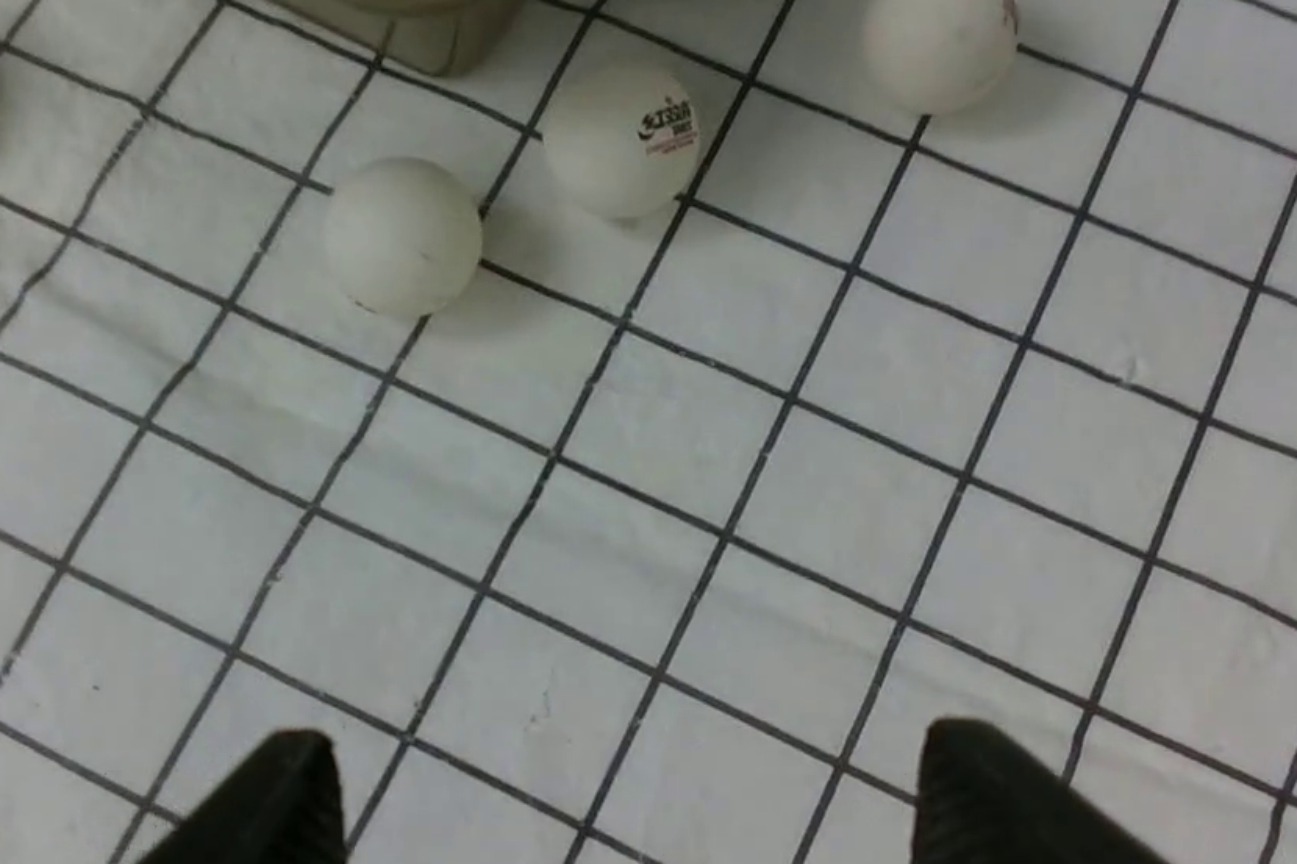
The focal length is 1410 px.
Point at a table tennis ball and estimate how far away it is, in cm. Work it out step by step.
Pixel: (621, 127)
Edge pixels: (551, 166), (696, 117)
Size in the image = √((696 - 551)² + (166 - 117)²) = 153 px
Physical size ≈ 3.8 cm
Distance = focal length · physical size / size in the image = 1410 · 3.8 / 153 = 35.0 cm
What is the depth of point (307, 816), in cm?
10.1
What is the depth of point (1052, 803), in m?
0.099
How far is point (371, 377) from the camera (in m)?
0.365
